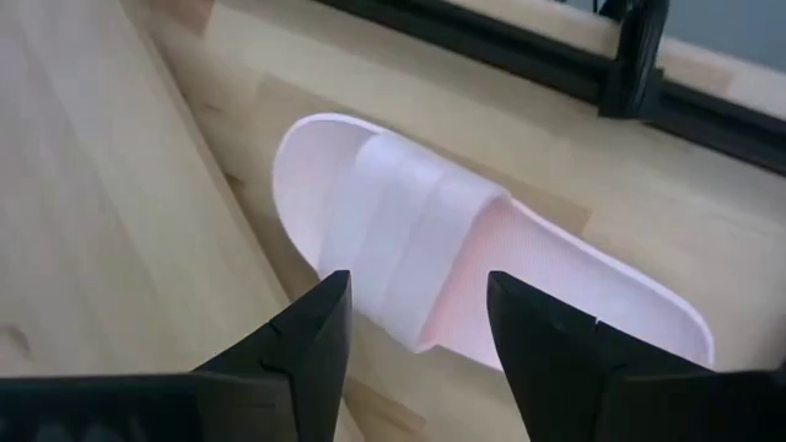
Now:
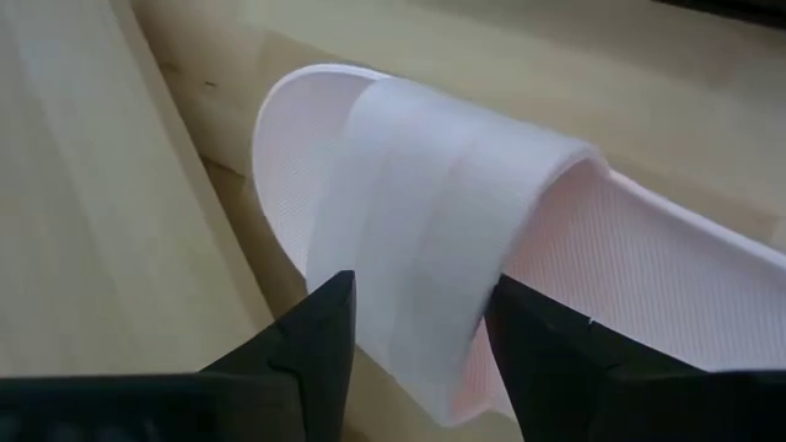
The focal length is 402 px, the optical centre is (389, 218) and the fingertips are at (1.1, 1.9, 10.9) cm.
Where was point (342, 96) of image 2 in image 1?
[345, 140]
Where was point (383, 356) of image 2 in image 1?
[375, 314]
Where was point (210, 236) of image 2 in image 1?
[238, 231]
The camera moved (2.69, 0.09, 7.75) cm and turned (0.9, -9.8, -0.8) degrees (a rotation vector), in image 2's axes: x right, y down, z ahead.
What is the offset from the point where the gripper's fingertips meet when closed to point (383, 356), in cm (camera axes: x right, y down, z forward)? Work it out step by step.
Same point in image 1: (375, 314)
Lens distortion: small
Corrected for the turn = (375, 314) rotated by (-0.9, 9.8, 0.8) degrees = (443, 322)
Shift in x = 443 − 383 = 60 px
Pixels from centre = 443 − 389 = 54 px
Depth = (focal length × move right − pixels from centre × move ahead) ÷ shift = (402 × 2.69 − 54 × 7.75) ÷ 60 = (1081.38 − 418.5) ÷ 60 = 662.88 ÷ 60 = 11.0 cm
Right of the camera = (x − centre x) × depth ÷ focal length = (383 − 389) × 11.0 ÷ 402 = -0.2 cm
Down from the camera = (y − centre y) × depth ÷ focal length = (356 − 218) × 11.0 ÷ 402 = 3.8 cm
From the fingertips = (right, down, depth) − fingertips = (-0.2, 3.8, 11.0) − (1.1, 1.9, 10.9) = (-1.3, 1.9, 0.1) cm
Between the fingers? no
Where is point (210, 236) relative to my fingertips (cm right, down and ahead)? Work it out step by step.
Same point in image 1: (238, 231)
Lens distortion: small
Corrected for the turn = (238, 231) rotated by (-0.9, 9.8, 0.8) degrees = (312, 235)
Shift in x = 312 − 210 = 102 px
Pixels from centre = 312 − 389 = -77 px
Depth = (focal length × move right − pixels from centre × move ahead) ÷ shift = (402 × 2.69 − (-77) × 7.75) ÷ 102 = (1081.38 − (-596.75)) ÷ 102 = 1678.13 ÷ 102 = 16.5 cm
Right of the camera = (x − centre x) × depth ÷ focal length = (210 − 389) × 16.5 ÷ 402 = -7.3 cm
Down from the camera = (y − centre y) × depth ÷ focal length = (236 − 218) × 16.5 ÷ 402 = 0.7 cm
From the fingertips = (right, down, depth) − fingertips = (-7.3, 0.7, 16.5) − (1.1, 1.9, 10.9) = (-8.4, -1.2, 5.6) cm
Between the fingers? no
